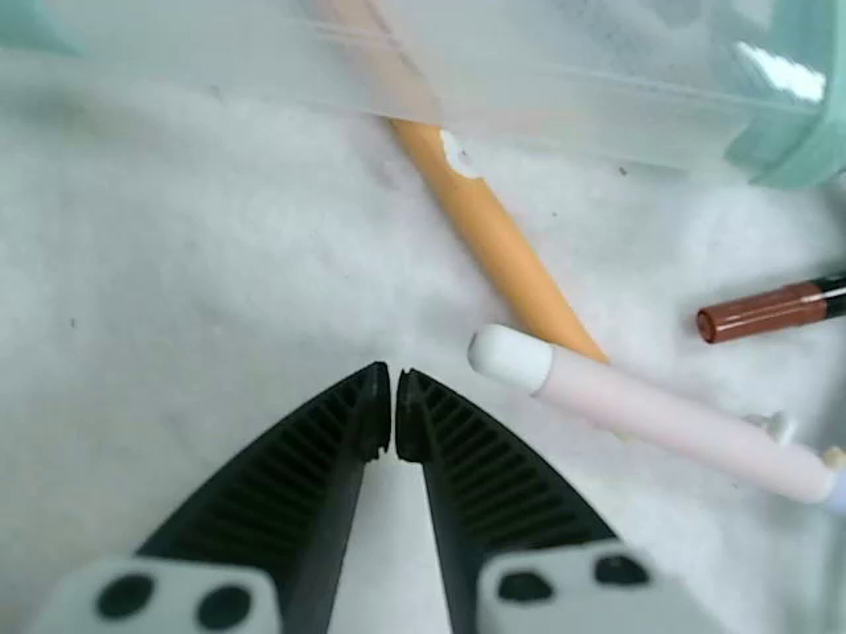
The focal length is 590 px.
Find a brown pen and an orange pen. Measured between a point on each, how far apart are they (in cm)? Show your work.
Brown pen: at (773, 305), depth ≈ 15.5 cm
Orange pen: at (489, 231), depth ≈ 15.3 cm
Offset across the image ≈ 7.6 cm
Depth offset = 15.5 - 15.3 = 0.2 cm
Total distance = √(offset across the image² + depth offset²) = √(7.6² + 0.2²) = 7.6 cm
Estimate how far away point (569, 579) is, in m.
0.075
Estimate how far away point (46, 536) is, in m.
0.154
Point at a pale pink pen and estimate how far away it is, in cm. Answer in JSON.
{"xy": [648, 412], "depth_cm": 14.4}
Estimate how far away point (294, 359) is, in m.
0.159
